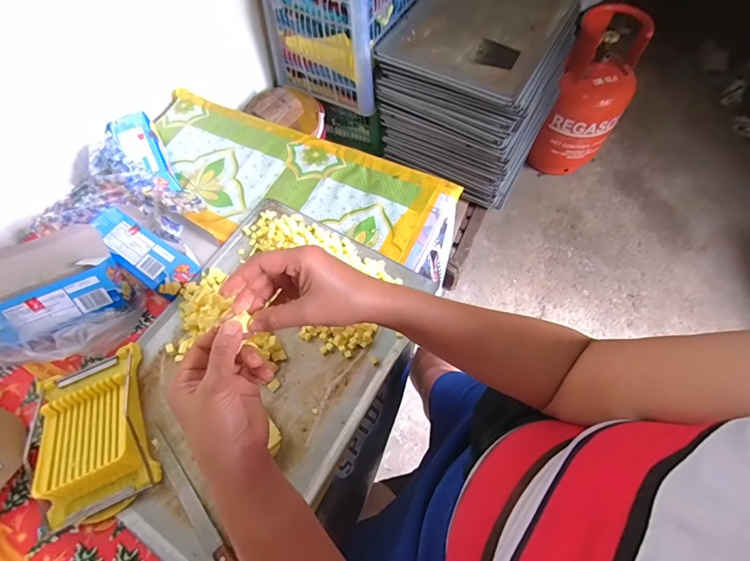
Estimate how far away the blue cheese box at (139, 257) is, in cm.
56.9
